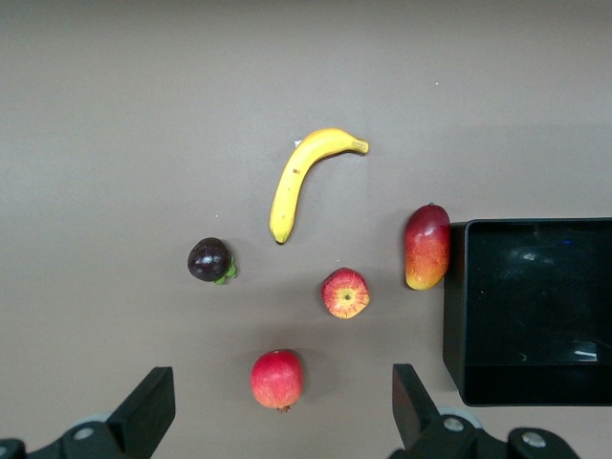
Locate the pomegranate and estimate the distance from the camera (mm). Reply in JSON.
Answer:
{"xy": [277, 381], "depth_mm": 507}

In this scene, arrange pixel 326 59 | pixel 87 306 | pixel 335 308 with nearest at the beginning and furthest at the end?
1. pixel 335 308
2. pixel 326 59
3. pixel 87 306

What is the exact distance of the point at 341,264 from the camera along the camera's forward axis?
21.98 inches

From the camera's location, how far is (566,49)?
52.7 centimetres

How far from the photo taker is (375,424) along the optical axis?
57.6 centimetres

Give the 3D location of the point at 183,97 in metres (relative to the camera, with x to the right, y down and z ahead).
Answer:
(-0.185, -0.201, 0.542)

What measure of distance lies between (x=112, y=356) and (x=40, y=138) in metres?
0.35

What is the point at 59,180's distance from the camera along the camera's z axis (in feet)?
1.82

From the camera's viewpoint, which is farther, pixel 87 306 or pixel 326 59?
pixel 87 306

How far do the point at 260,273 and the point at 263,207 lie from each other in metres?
0.10

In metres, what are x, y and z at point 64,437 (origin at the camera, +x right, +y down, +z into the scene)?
(-0.069, 0.057, 0.103)

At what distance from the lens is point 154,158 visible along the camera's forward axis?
55.0cm

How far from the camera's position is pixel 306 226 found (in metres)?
0.56

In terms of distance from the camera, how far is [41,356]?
577mm

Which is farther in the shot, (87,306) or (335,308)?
(87,306)

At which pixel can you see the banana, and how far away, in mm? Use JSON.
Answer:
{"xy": [297, 177], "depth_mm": 513}

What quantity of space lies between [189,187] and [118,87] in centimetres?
18.1

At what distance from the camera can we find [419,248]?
19.68 inches

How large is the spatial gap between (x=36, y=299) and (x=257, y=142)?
1.380ft
